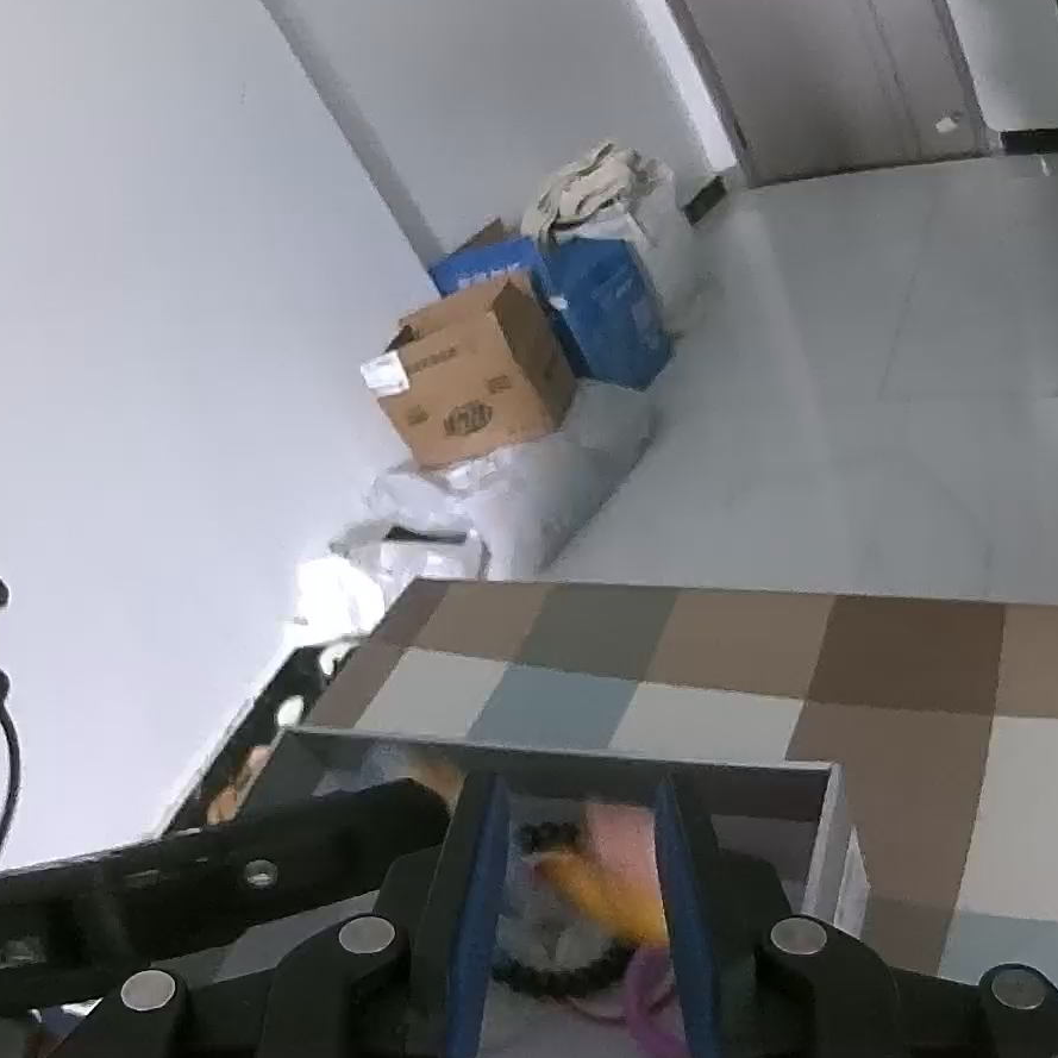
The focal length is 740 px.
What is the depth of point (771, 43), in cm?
174.0
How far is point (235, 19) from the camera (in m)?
0.84
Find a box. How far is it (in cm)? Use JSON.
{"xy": [471, 375], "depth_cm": 107.1}
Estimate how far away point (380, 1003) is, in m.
0.07
